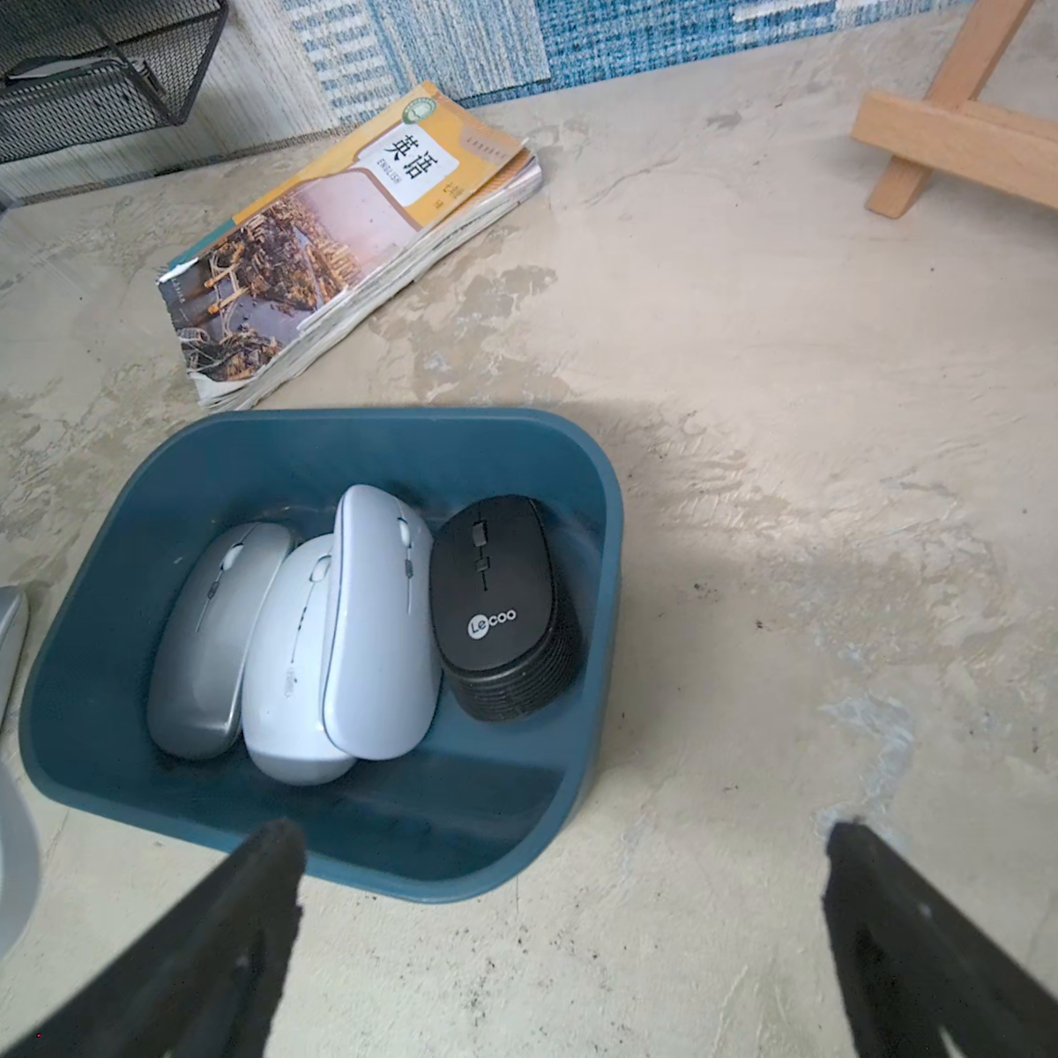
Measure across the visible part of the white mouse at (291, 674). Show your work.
Actual size ≈ 9.8 cm
Endpoints: (282, 563), (301, 784)
Apparent size = √((301 − 282)² + (784 − 563)²) = 222 px
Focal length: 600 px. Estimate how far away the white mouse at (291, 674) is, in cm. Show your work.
Distance = focal length × actual size / apparent size = 600 × 9.8 / 222 = 26.5 cm
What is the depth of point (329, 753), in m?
0.250
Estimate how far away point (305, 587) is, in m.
0.281
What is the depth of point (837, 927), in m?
0.093
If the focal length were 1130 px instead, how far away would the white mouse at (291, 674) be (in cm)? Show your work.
Distance = focal length × actual size / apparent size = 1130 × 9.8 / 222 = 49.9 cm
